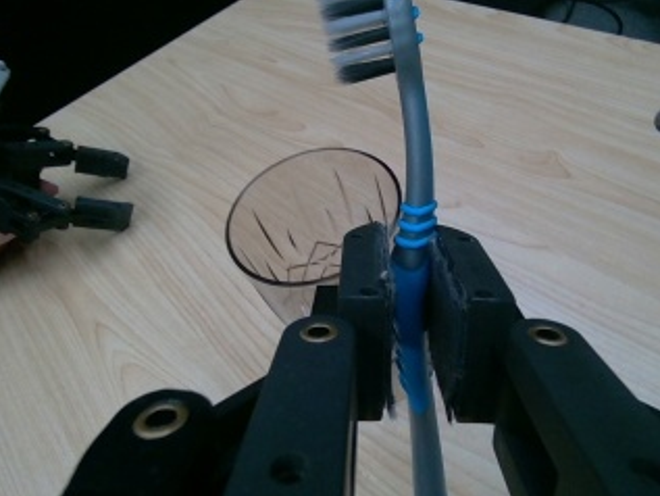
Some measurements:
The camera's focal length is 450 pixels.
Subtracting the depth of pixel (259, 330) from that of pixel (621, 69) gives 6cm.
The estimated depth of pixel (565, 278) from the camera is 25cm.
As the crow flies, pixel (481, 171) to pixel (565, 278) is 10cm.
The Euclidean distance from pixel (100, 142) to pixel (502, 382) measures 49cm.
